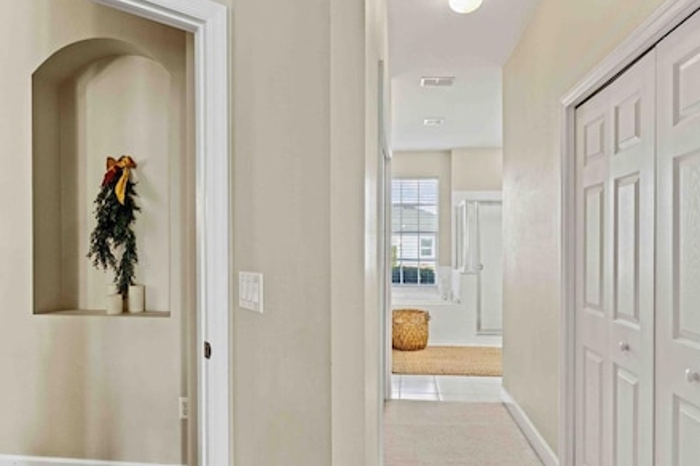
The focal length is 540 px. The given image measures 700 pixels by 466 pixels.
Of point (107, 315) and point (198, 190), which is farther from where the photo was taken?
point (107, 315)

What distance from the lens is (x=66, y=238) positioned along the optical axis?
10.4 feet

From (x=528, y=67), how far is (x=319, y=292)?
2.86 meters

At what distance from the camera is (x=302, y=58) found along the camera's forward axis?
1574mm

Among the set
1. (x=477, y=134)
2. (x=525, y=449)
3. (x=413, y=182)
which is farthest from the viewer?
(x=413, y=182)

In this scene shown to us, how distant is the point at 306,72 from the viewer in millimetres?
1553

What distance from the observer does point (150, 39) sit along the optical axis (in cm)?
282

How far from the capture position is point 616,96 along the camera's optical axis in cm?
230

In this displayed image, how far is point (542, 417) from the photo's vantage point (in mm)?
3195

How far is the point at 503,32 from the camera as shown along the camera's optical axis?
12.5 ft

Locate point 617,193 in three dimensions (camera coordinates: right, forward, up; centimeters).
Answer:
(114, 229, 17)

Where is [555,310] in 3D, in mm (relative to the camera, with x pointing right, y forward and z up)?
(1138, 2948, -429)

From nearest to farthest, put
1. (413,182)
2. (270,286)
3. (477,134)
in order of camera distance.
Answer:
(270,286)
(477,134)
(413,182)

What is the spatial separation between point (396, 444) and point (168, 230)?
6.43 ft

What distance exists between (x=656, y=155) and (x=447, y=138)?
5623 millimetres

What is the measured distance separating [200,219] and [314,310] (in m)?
0.63

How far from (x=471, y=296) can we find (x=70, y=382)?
5.21 metres

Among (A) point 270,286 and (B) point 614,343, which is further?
(B) point 614,343

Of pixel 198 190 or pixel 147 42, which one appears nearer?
pixel 198 190

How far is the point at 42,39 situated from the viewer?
2937 millimetres

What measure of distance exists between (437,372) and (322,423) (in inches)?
168

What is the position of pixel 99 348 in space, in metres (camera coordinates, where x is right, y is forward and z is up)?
(-1.32, 2.89, -0.62)

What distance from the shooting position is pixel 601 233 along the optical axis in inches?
97.0
